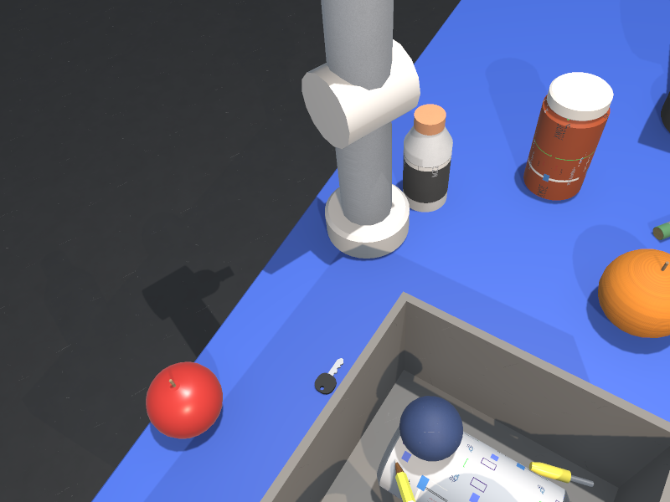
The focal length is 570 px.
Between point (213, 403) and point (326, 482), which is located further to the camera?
point (213, 403)

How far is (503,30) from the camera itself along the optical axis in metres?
0.805

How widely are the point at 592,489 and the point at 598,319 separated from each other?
0.511 feet

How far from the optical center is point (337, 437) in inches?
16.03

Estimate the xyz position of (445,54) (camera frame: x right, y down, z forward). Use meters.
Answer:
(0.152, -0.270, 0.783)

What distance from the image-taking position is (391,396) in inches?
19.45

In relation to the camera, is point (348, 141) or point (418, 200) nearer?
point (348, 141)

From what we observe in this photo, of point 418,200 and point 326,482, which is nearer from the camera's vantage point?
point 326,482

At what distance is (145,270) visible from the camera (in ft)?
4.902

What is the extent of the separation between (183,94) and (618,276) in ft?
5.654

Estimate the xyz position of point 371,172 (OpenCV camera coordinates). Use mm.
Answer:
(33, -70, 510)

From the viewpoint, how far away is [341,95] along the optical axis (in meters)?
0.428

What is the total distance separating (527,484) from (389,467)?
3.69 inches

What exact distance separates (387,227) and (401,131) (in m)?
0.184

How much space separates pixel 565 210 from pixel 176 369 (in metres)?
0.424

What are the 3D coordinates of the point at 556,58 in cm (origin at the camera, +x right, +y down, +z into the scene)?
(29.5, -25.6, 75.7)

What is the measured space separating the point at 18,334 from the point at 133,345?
1.004 ft

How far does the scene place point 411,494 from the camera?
37.7 centimetres

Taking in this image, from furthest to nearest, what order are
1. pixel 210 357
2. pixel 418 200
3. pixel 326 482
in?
pixel 418 200
pixel 210 357
pixel 326 482

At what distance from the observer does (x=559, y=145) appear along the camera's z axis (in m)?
0.548

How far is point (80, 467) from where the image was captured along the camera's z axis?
1.197 m

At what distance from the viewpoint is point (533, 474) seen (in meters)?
0.396

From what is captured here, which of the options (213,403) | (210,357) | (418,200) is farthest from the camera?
(418,200)
